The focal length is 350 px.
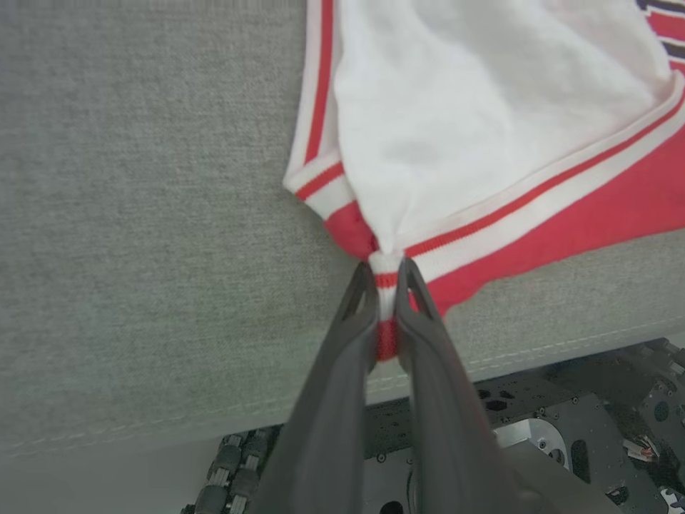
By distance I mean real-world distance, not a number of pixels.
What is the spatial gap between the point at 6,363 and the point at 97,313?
0.105ft

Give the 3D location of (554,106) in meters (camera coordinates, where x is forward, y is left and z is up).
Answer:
(0.119, -0.078, 0.056)

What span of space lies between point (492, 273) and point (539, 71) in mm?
75

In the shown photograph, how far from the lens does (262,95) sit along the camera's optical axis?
0.11m

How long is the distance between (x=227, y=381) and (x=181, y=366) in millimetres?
16

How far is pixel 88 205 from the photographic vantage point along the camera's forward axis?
10.6cm

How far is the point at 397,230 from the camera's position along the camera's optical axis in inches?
4.30

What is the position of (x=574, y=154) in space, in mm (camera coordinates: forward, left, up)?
(123, -88, 39)

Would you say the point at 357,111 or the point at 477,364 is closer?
the point at 357,111

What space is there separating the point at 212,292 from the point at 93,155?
0.172 ft

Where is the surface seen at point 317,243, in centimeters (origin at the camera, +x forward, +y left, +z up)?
(11.7, 0.8, 0.5)

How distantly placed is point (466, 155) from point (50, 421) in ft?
0.54

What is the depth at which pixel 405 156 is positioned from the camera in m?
0.11

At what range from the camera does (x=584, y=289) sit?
0.14 m

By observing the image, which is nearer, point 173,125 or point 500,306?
point 173,125

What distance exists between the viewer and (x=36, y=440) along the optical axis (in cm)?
11.9

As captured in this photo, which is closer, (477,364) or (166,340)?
(166,340)

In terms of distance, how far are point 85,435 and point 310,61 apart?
0.14 metres

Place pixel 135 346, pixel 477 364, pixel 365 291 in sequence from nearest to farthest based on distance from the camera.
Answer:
pixel 365 291
pixel 135 346
pixel 477 364

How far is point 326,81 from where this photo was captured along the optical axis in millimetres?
106

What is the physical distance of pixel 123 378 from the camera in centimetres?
11.8

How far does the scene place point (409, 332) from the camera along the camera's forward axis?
0.08 metres

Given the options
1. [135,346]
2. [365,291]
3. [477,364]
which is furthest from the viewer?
[477,364]
